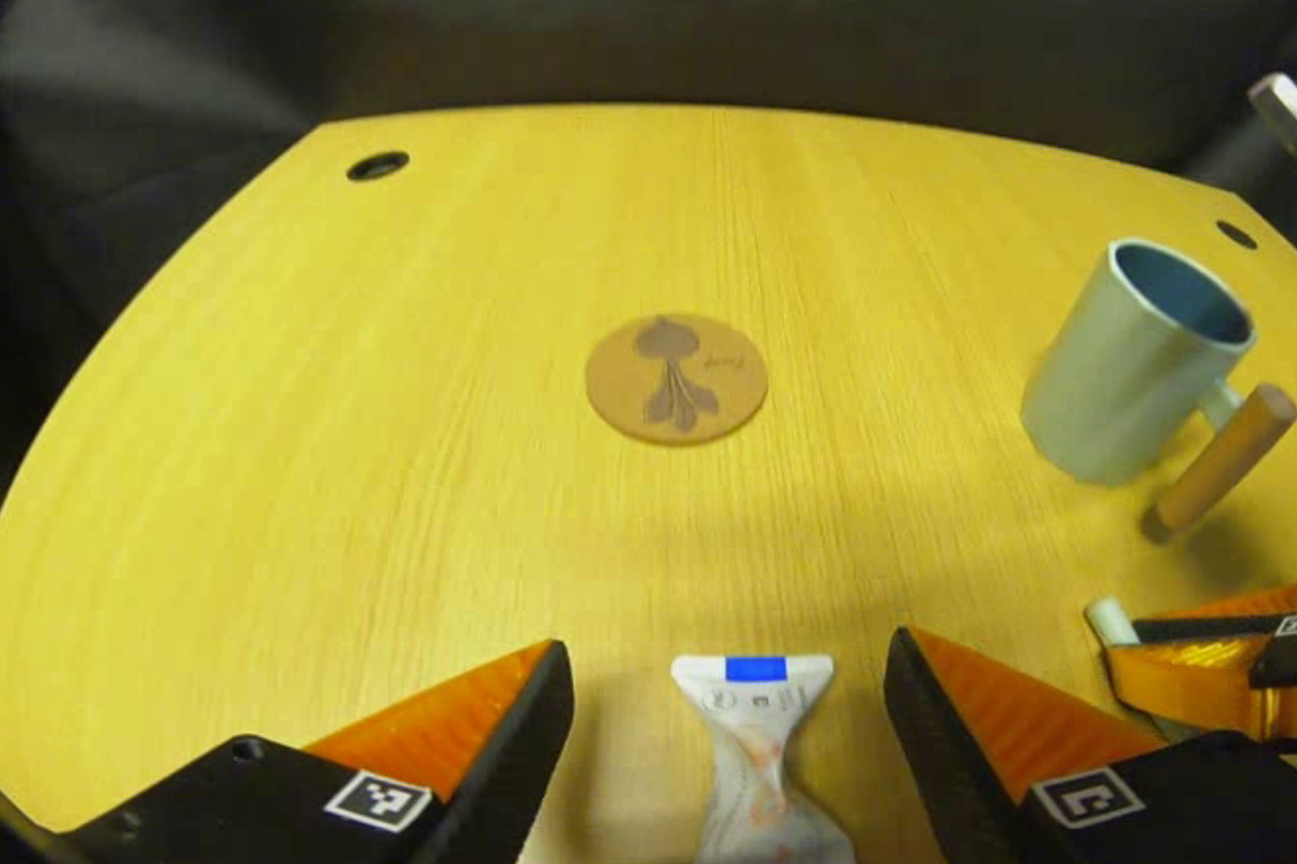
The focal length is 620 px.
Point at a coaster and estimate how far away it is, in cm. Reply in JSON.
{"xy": [675, 379], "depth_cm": 27.7}
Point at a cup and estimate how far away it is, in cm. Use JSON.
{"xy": [1138, 359], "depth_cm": 20.1}
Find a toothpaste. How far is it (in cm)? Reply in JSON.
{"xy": [765, 825], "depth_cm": 13.4}
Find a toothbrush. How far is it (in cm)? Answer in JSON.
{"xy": [1108, 621], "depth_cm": 19.1}
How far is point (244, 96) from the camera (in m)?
0.406
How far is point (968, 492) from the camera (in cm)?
24.3
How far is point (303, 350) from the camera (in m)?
0.272
